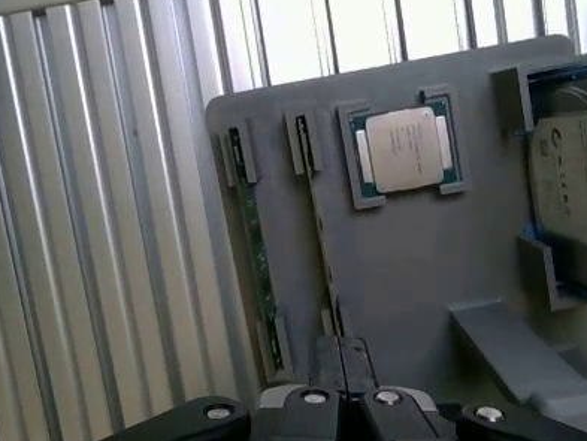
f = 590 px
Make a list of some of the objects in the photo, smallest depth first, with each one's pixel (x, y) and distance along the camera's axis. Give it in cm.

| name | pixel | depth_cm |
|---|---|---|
| CPU processor | [407, 148] | 31.7 |
| green RAM module | [266, 302] | 32.4 |

